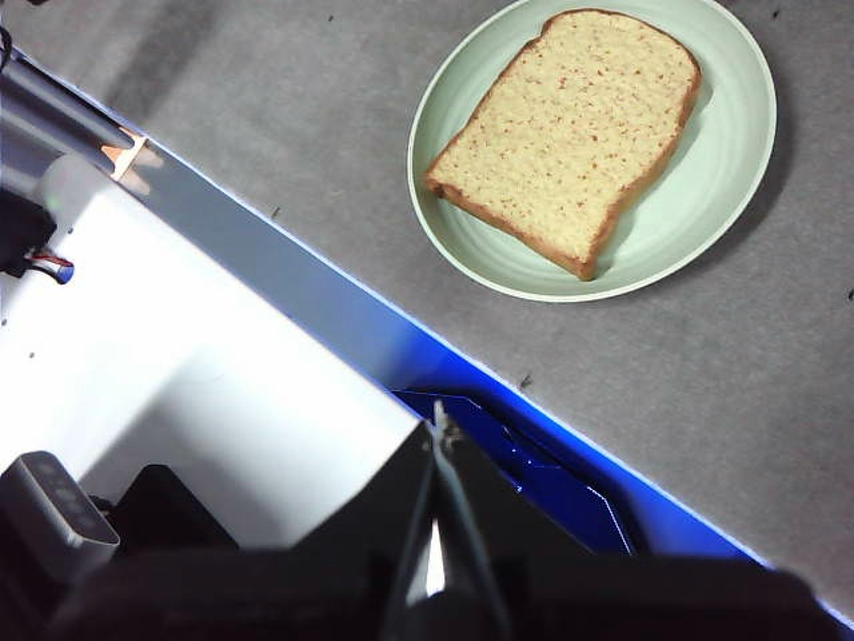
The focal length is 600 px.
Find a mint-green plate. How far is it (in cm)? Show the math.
Location: (707, 186)
Edge pixels: (408, 150), (770, 150)
Apparent size = 770 - 408 = 362 px
Actual size ≈ 19.6 cm
Distance = focal length * actual size / apparent size = 600 * 19.6 / 362 = 32.5 cm
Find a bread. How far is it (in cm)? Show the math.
Location: (577, 127)
Edge pixels: (497, 78), (653, 181)
Apparent size = sqrt((653 - 497)^2 + (181 - 78)^2) = 187 px
Actual size ≈ 11.2 cm
Distance = focal length * actual size / apparent size = 600 * 11.2 / 187 = 35.9 cm
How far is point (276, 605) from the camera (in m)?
0.053
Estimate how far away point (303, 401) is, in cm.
37.6
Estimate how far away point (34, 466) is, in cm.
32.9
